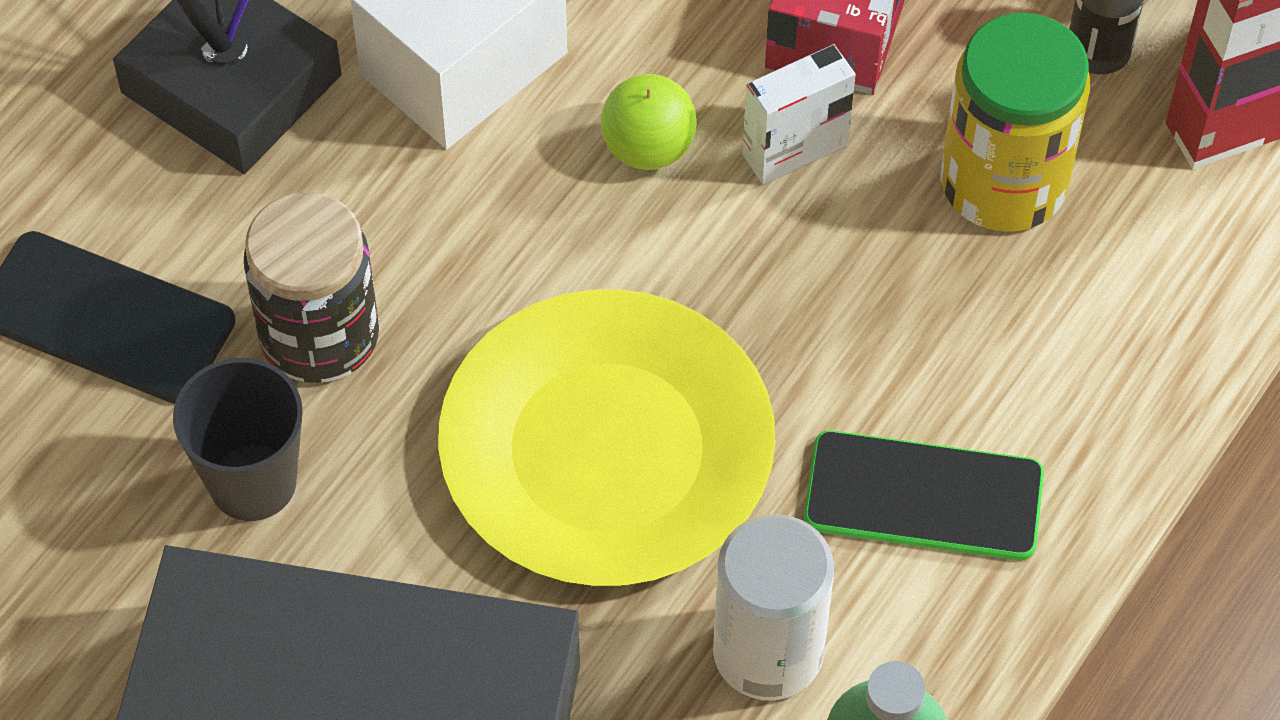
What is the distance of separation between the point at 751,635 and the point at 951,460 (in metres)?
0.22

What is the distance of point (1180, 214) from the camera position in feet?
6.79

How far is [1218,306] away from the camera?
2.04 metres

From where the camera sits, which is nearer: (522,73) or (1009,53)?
(1009,53)

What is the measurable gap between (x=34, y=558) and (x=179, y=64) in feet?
1.13

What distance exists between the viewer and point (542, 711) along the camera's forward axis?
71.26 inches

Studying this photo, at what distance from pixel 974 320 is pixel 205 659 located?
1.773 ft

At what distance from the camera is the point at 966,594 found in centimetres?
193.4

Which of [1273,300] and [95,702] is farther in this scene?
[1273,300]

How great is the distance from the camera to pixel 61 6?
7.051ft

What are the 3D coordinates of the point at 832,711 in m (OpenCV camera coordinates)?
(0.104, 0.191, 1.733)

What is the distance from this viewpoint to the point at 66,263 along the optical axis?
2039 mm

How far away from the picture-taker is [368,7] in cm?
204.3

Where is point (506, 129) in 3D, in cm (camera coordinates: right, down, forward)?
(-8.8, -15.1, 210.1)

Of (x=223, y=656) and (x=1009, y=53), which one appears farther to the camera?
(x=1009, y=53)

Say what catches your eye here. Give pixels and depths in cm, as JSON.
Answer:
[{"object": "jar", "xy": [1015, 122], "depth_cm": 195.4}, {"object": "phone", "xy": [924, 495], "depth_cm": 195.8}]

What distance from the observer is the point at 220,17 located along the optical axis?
2.06 metres

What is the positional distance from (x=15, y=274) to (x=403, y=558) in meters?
0.32
